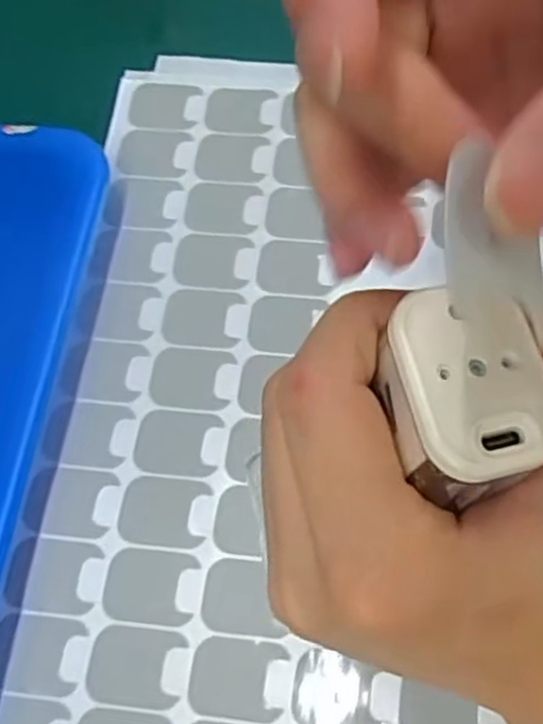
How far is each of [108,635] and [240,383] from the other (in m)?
0.10

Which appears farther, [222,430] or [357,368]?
[222,430]

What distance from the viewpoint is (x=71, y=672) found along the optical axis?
28.6 centimetres

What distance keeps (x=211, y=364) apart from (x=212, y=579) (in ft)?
0.27

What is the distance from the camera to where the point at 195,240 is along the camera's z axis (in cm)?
32.8

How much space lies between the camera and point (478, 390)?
0.456 feet

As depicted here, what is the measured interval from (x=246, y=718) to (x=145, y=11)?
0.34 meters

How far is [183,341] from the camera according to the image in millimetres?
316

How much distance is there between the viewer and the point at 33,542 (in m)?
0.30

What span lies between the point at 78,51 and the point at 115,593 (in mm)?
289

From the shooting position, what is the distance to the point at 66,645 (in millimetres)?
289

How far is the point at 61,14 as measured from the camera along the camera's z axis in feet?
1.33

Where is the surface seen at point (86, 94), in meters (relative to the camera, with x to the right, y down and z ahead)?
(-0.102, -0.153, 0.419)

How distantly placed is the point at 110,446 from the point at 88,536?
3.4 centimetres

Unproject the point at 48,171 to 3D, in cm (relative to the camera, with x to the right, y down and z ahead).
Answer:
(-9.6, -8.7, 33.4)

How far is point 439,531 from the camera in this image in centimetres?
14.2

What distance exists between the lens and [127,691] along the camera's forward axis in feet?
0.92

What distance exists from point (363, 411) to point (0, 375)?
235mm

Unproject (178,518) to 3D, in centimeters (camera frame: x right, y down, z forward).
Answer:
(-3.2, 5.7, 29.5)
